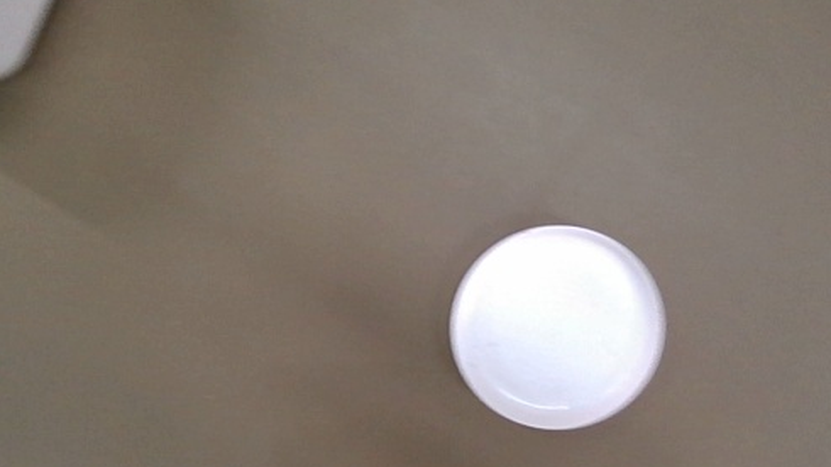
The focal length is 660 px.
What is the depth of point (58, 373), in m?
0.63
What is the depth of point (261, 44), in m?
0.57
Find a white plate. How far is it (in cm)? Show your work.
Location: (557, 315)
Opposite edges: (451, 327), (664, 327)
Apparent size = 664 - 451 = 213 px
Actual size: about 19.0 cm
Depth = focal length * actual size / apparent size = 660 * 19.0 / 213 = 58.9 cm
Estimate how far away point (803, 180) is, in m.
0.57
